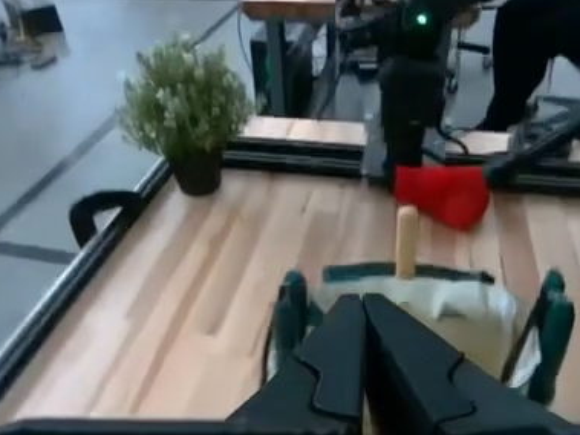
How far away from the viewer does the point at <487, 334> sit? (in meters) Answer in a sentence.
Seen from the camera, the point at <487, 334> lies at a depth of 0.392 m.
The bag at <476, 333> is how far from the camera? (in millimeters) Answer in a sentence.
The bag at <476, 333> appears at a camera distance of 394 mm.
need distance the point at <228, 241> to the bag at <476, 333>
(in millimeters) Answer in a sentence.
The distance of the point at <228, 241> from the bag at <476, 333> is about 373 mm.
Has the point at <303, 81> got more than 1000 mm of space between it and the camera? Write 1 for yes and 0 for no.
1
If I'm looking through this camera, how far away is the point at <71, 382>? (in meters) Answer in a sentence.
The distance between the lens and the point at <71, 382> is 0.511 m.
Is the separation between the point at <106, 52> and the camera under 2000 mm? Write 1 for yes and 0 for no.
0
